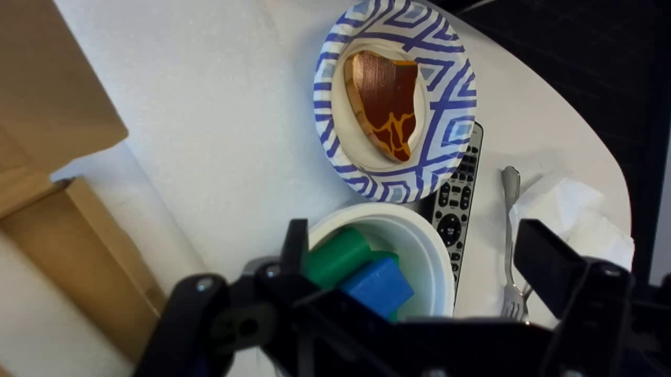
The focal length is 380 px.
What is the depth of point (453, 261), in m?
0.358
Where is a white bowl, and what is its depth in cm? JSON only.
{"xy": [430, 252], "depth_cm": 29.3}
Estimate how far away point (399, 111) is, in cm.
31.3
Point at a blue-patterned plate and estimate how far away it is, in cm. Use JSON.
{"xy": [454, 100], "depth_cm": 32.8}
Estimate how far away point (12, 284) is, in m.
0.204
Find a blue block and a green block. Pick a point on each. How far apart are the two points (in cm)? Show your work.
Blue block: at (380, 287), depth ~ 25.7 cm
Green block: at (338, 257), depth ~ 27.1 cm
Gap in the image plane ~ 3.3 cm
Depth gap = 27.1 - 25.7 = 1.4 cm
Distance = sqrt(gap in the image plane**2 + depth gap**2) = sqrt(3.3**2 + 1.4**2) = 3.6 cm
